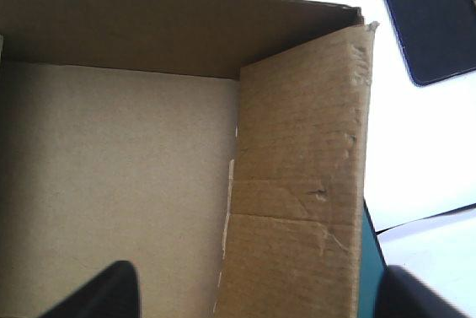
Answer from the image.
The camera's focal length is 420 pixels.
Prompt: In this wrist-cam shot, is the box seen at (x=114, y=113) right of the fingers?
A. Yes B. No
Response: B

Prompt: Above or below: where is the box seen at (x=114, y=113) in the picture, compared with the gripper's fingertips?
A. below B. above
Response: B

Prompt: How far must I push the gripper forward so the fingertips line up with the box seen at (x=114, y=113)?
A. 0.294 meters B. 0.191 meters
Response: B

